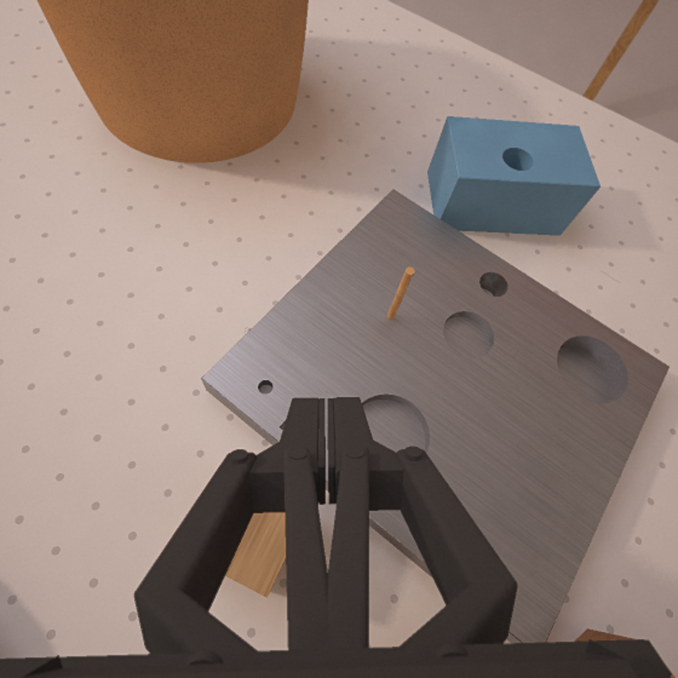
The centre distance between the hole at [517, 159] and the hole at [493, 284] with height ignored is 7.1 cm.
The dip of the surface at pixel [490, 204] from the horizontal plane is 90 deg.
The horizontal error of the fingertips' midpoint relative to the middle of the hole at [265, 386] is 4.1 cm.
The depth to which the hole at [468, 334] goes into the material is 0.6 cm.
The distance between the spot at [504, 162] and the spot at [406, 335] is 12.1 cm.
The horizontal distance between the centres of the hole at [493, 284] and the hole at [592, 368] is 6.9 cm.
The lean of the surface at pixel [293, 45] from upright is 4 deg.
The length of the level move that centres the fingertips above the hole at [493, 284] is 14.1 cm.
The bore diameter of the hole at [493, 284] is 1.7 cm.
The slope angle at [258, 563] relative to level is 0 deg.
